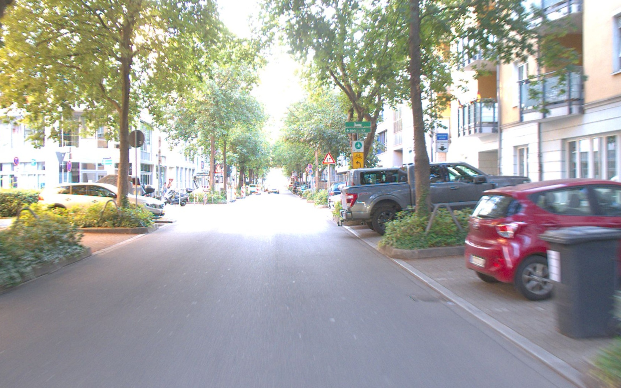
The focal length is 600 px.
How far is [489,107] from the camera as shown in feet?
80.3

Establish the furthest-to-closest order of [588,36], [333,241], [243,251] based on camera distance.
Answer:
[588,36]
[333,241]
[243,251]

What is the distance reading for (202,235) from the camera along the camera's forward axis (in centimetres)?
1774

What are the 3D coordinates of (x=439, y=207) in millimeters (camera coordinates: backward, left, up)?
(-14228, -3048, -301)

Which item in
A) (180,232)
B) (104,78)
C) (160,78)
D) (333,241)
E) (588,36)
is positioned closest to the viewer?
(333,241)

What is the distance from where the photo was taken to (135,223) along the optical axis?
19363 millimetres

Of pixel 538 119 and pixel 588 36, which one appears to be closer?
pixel 588 36

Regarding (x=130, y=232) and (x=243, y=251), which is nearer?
(x=243, y=251)

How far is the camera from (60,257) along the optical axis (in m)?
11.5

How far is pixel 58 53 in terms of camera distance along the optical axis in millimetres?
20119

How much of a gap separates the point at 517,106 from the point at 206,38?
44.7 ft

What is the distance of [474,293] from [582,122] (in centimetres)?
1165

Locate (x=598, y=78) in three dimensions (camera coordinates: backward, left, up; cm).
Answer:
(-1707, -814, 312)

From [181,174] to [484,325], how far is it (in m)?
66.3

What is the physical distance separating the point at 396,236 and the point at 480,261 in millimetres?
4460

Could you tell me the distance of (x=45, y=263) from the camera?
35.0ft

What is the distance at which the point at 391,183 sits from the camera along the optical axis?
58.0 feet

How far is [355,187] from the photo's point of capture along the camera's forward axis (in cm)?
1769

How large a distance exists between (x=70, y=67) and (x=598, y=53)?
56.3ft

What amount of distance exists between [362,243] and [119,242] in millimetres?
6706

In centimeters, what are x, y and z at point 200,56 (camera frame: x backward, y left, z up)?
(-2278, 422, 502)

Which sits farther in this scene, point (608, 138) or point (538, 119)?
point (538, 119)

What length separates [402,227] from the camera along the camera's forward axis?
13101mm
